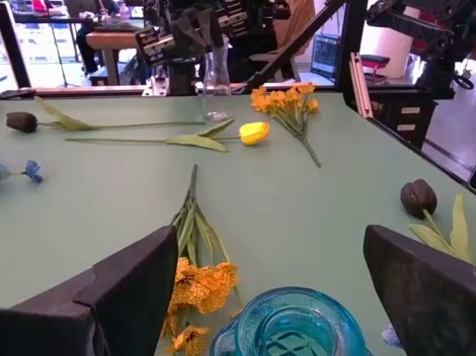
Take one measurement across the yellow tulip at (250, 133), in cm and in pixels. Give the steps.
Real size: about 4.6 cm
Opposite edges: (240, 136), (268, 130)
Size in the image = sqrt((268 - 240)^2 + (136 - 130)^2) = 29 px
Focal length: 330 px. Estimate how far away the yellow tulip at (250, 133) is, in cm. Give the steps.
Depth = focal length * real size / size in the image = 330 * 4.6 / 29 = 52.3 cm
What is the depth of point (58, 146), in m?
0.507
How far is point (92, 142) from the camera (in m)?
0.521
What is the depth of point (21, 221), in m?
0.343
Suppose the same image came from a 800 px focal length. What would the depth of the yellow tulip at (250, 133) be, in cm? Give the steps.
Depth = focal length * real size / size in the image = 800 * 4.6 / 29 = 126.9 cm
